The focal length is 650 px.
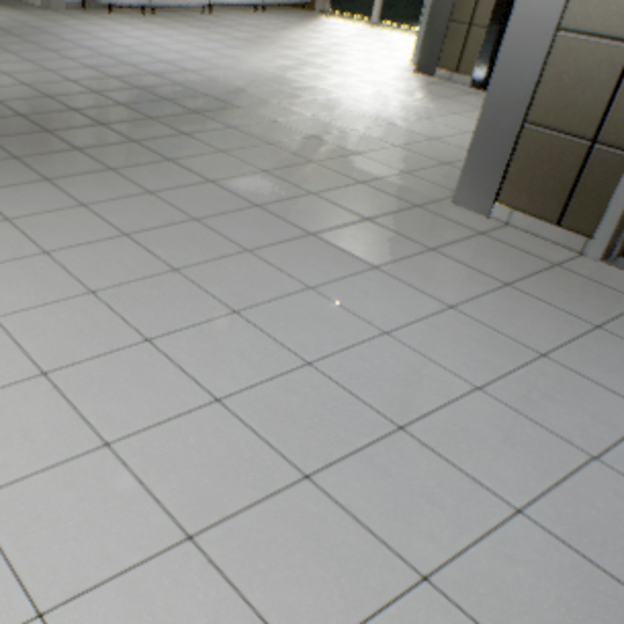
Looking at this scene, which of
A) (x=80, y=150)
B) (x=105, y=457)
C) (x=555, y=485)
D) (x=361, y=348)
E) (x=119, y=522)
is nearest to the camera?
(x=119, y=522)

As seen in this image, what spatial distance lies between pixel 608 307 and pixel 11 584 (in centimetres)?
328

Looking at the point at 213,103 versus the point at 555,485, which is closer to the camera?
the point at 555,485

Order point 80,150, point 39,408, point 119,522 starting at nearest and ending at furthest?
point 119,522 → point 39,408 → point 80,150

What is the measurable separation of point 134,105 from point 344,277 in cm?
354

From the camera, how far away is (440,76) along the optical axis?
8819 mm

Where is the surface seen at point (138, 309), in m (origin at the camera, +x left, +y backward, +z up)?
(0.83, -3.01, 0.01)

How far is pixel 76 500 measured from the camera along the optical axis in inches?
76.3

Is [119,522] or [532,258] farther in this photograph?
[532,258]

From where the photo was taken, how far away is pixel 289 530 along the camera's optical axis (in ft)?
6.63

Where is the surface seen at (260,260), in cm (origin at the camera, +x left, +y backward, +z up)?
(31, -368, 27)

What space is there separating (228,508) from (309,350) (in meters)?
1.05

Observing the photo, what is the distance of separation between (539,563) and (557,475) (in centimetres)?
47

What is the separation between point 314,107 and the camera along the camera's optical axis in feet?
22.6

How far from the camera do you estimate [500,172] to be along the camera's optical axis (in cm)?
464

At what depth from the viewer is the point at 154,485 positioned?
81.2 inches

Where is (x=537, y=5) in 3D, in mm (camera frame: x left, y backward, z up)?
(-1202, -4283, 1697)

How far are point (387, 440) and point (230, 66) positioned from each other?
265 inches

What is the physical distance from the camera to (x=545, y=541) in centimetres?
221

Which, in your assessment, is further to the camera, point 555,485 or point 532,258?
point 532,258

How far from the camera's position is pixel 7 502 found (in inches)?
73.6

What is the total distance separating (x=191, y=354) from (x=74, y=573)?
3.97 feet

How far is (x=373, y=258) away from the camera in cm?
393
